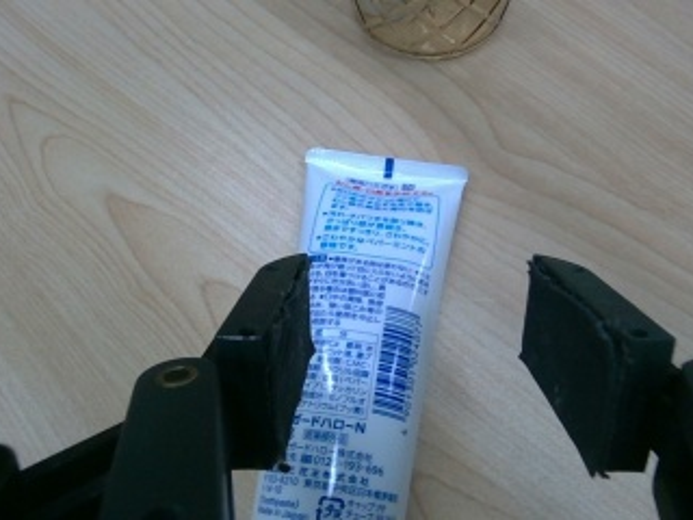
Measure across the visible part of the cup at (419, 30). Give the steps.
Real span ≈ 5.5 cm
Edge pixels: (364, 30), (492, 30)
Apparent span = 492 - 364 = 128 px
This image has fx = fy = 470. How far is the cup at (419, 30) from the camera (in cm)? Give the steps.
Distance = focal length * real span / apparent span = 470 * 5.5 / 128 = 20.2 cm
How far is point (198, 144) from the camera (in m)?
0.193
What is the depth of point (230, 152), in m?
0.191
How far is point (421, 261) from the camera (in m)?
0.166
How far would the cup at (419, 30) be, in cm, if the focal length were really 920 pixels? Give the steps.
Distance = focal length * real span / apparent span = 920 * 5.5 / 128 = 39.5 cm
